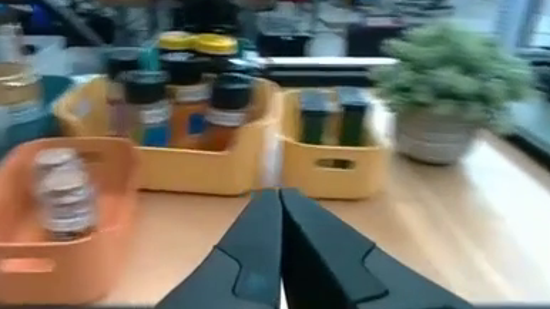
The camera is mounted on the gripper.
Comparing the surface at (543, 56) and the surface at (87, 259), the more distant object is the surface at (543, 56).
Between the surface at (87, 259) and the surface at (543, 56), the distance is 407 cm.
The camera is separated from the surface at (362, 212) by 44 cm.
